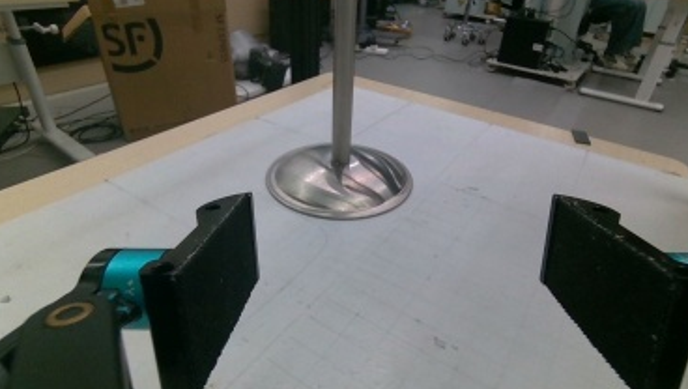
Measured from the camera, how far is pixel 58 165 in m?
1.63

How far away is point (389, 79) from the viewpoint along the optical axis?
288.7 centimetres

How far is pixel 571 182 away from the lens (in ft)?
1.43

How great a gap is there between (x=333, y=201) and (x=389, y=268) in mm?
94

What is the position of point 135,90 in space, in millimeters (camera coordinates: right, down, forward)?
(-881, -439, 1741)

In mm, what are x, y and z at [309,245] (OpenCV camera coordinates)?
(-28, 42, 329)

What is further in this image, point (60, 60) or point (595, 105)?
point (595, 105)

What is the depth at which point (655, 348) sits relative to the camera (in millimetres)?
62

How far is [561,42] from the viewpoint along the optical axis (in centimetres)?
330.3

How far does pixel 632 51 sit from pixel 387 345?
4334 mm

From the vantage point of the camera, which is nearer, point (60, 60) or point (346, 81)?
point (346, 81)

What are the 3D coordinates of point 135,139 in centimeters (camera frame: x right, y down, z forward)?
(-92.3, -24.5, 182.6)

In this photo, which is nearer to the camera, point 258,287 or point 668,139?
point 258,287

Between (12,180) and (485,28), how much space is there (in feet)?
12.98

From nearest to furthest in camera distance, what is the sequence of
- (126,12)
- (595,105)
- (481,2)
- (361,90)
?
(361,90) → (126,12) → (595,105) → (481,2)

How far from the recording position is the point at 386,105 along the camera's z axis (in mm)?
604

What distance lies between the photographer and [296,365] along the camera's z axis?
238mm

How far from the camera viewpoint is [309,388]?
22.7 centimetres

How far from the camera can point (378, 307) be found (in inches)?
10.93

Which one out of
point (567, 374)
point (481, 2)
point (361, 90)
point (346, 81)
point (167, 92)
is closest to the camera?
point (567, 374)

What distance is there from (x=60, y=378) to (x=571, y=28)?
396.7cm

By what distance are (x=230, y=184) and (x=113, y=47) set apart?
1.57 metres

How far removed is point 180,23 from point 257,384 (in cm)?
180.8
